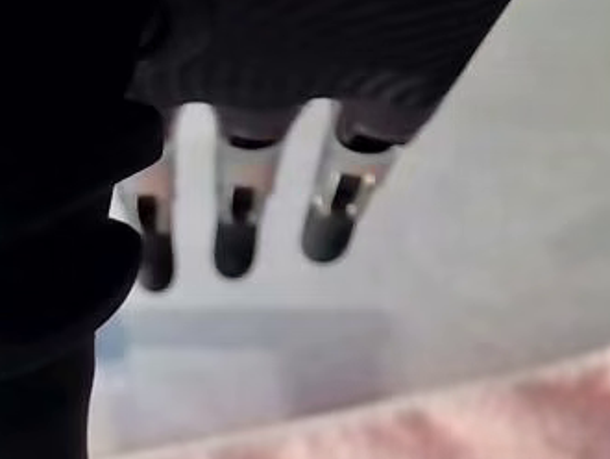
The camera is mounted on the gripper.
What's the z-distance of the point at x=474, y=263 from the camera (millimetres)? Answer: 368 millimetres, roughly.
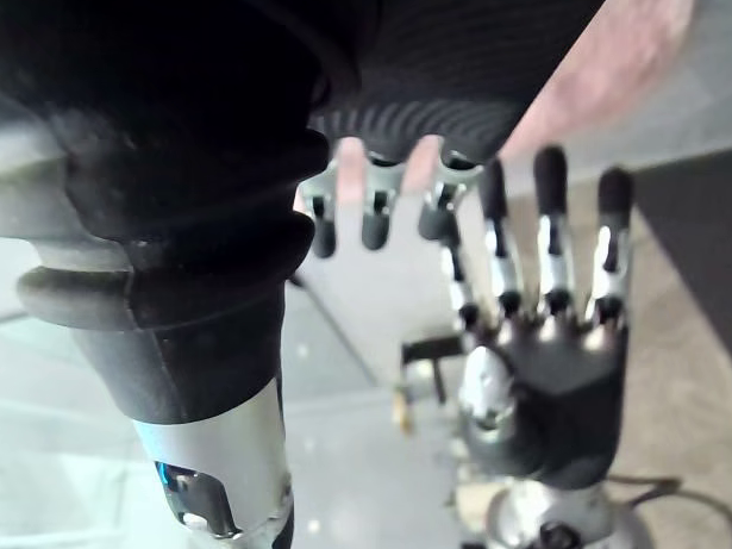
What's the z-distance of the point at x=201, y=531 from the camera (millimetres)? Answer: 101 millimetres, roughly.
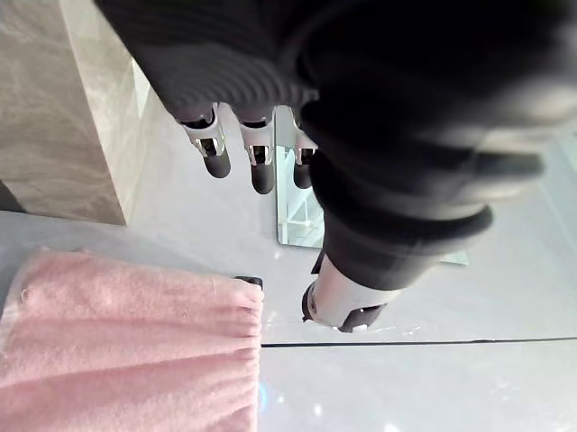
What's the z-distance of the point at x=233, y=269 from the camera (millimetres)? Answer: 524 millimetres, roughly.
